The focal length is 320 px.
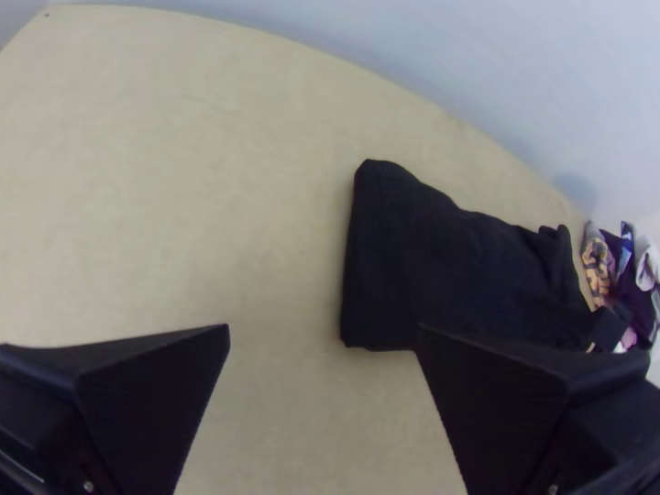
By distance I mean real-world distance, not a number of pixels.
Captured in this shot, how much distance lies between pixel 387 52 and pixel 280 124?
0.668 ft

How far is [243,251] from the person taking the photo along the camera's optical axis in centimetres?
21.3

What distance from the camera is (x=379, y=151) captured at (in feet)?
0.99

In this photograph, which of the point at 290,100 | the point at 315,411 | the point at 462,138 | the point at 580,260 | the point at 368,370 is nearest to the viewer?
the point at 315,411

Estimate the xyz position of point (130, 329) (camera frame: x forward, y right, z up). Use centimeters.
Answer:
(16.4, -12.4, -5.1)

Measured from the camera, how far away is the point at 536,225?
1.346ft

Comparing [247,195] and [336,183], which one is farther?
[336,183]

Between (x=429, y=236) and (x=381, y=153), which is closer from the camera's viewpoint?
(x=429, y=236)

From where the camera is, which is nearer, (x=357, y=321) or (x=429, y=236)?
(x=357, y=321)

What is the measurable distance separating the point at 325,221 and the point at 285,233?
0.04 metres

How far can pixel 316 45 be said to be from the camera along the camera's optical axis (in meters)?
0.34

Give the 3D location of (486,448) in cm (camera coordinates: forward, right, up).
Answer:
(6.1, 4.0, -5.0)

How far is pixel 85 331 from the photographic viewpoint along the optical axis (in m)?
0.15

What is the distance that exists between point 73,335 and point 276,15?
377 mm

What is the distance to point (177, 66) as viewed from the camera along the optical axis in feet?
0.78

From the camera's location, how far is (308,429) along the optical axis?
0.624ft

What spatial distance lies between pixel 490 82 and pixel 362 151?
0.26m

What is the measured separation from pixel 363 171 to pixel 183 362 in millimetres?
204

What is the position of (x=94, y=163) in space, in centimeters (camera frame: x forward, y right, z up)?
(18.2, -17.4, 6.4)

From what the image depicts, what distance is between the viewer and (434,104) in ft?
1.27

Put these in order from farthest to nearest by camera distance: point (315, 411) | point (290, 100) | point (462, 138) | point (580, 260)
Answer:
point (580, 260)
point (462, 138)
point (290, 100)
point (315, 411)

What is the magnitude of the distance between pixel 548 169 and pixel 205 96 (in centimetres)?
62.9

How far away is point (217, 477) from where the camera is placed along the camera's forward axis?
15.4cm
